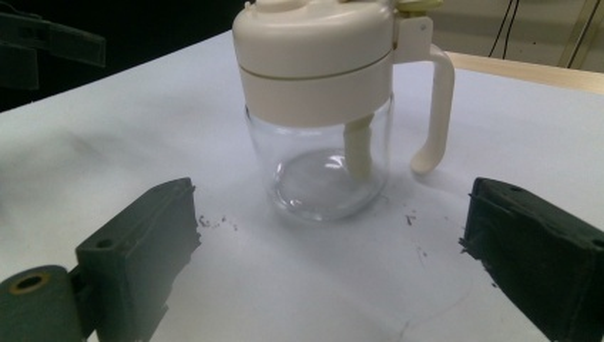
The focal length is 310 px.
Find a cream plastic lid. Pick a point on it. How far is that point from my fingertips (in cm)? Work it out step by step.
Where the fingertips would meet: pixel (325, 194), depth ≈ 11.2 cm
Cream plastic lid: pixel (302, 39), depth ≈ 12.3 cm
Ahead = object depth − fingertip depth = 12.3 − 11.2 = 1.1 cm
Right of the fingertips ≈ -0.8 cm
Down from the fingertips ≈ -6.1 cm
Total distance = √(ahead² + right² + down²) = √(1.1² + (-0.8)² + (-6.1)²) = 6.2 cm
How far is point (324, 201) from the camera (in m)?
0.179
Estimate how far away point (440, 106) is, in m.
0.176
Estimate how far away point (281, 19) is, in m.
0.126
